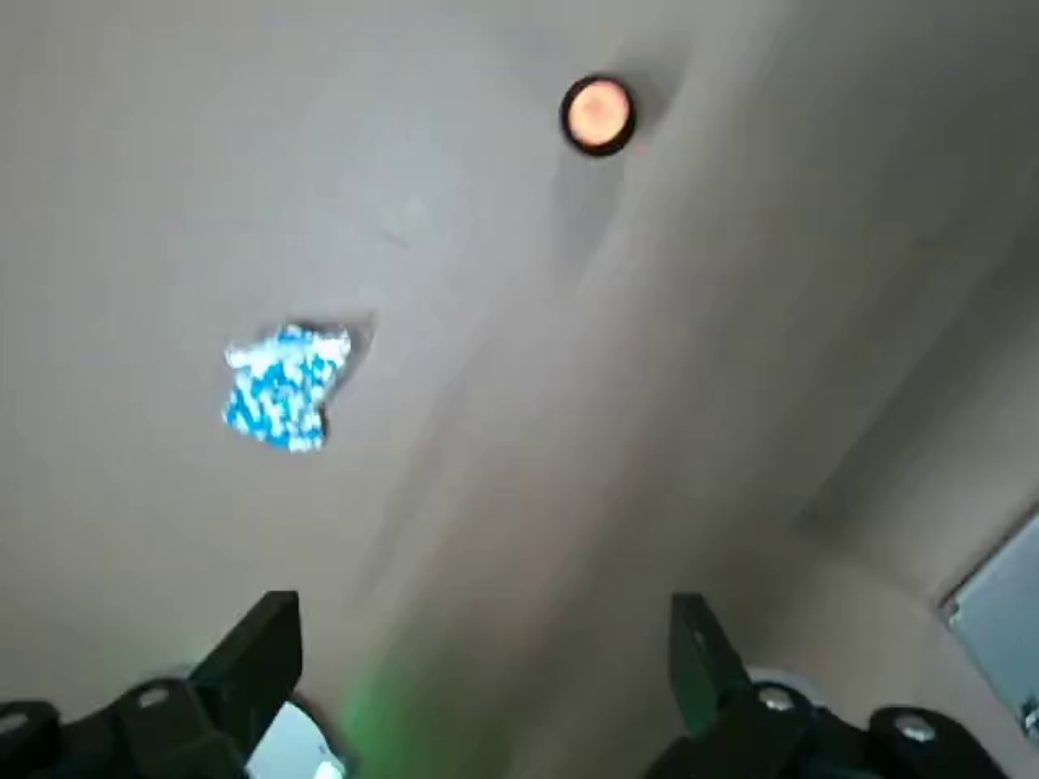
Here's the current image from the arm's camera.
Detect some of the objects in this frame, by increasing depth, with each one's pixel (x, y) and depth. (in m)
gray metal plate: [994, 614]; 0.476 m
blue and white packet: [283, 382]; 0.498 m

